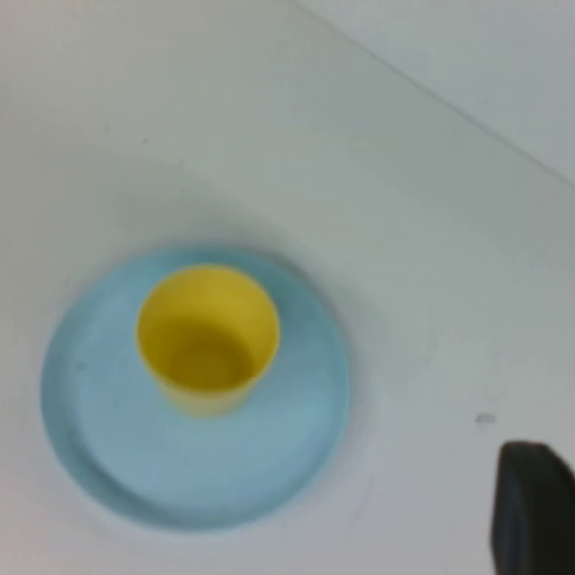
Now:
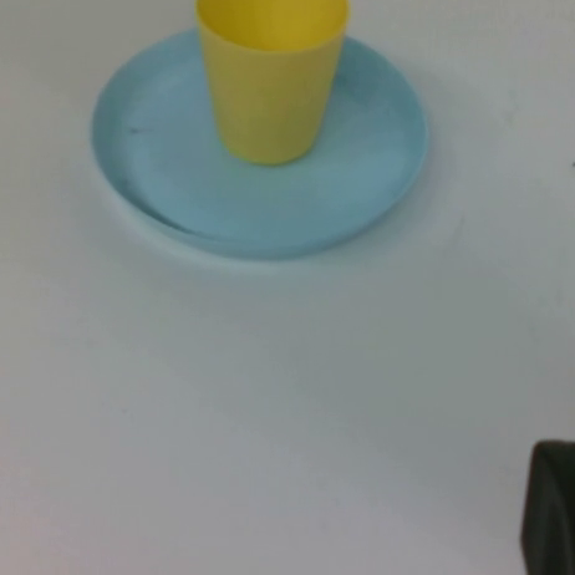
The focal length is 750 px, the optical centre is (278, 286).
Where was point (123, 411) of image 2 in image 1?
out of view
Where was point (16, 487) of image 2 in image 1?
out of view
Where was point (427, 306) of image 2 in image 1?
out of view
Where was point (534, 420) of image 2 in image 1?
out of view
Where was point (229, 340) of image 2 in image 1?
out of view
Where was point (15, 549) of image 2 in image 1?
out of view
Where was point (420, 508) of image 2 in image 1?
out of view
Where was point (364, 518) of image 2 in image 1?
out of view
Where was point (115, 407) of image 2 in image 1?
out of view
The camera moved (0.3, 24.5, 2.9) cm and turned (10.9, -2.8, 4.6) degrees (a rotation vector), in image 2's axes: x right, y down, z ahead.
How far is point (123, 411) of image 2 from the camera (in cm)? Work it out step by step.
Match in image 1: out of view, so can't triangulate
Depth by eye ≈ 33.3 cm
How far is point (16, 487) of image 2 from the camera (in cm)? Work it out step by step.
Match in image 1: out of view, so can't triangulate
Depth by eye ≈ 31.3 cm
